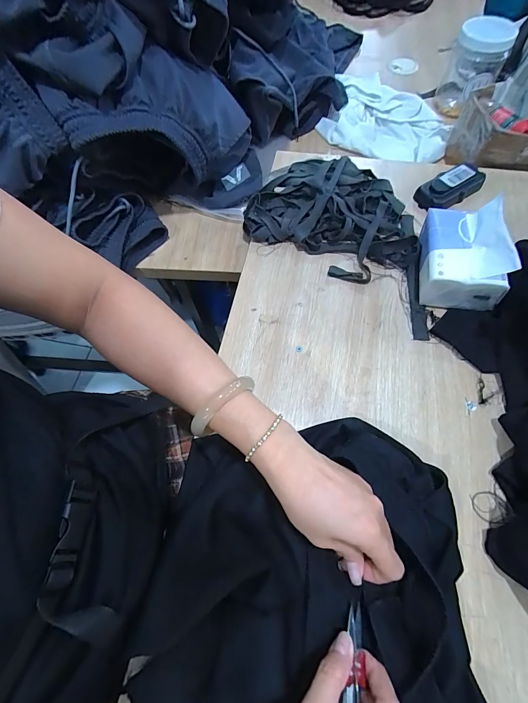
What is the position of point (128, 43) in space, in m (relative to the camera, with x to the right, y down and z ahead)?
(-0.164, -0.372, 0.402)

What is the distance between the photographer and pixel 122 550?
11.01 inches

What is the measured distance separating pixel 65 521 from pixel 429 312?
0.445m

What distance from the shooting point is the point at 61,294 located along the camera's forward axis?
0.265 meters

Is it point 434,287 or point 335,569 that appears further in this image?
point 434,287

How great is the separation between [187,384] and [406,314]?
30.3 centimetres

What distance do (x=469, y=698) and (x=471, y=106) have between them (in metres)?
0.750

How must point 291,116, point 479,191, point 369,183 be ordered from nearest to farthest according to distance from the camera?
point 369,183
point 479,191
point 291,116

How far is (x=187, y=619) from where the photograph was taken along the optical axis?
27.6cm

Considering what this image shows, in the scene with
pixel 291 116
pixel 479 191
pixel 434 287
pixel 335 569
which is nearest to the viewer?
pixel 335 569

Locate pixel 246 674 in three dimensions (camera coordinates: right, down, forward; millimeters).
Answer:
(-14, 245, 253)

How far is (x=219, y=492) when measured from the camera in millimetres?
328

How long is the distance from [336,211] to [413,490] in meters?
0.358

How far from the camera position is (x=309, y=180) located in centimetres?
46.7

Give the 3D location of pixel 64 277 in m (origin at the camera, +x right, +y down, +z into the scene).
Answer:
(-0.158, -0.059, 0.264)

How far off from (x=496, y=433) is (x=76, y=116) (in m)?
0.621

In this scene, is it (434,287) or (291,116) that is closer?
(434,287)

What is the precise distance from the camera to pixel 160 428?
0.352 metres

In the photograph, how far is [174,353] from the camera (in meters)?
0.280

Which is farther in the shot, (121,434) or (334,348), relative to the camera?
(334,348)

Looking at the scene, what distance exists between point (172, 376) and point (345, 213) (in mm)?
339

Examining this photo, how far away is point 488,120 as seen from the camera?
51.4 centimetres

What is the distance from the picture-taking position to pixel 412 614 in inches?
11.06
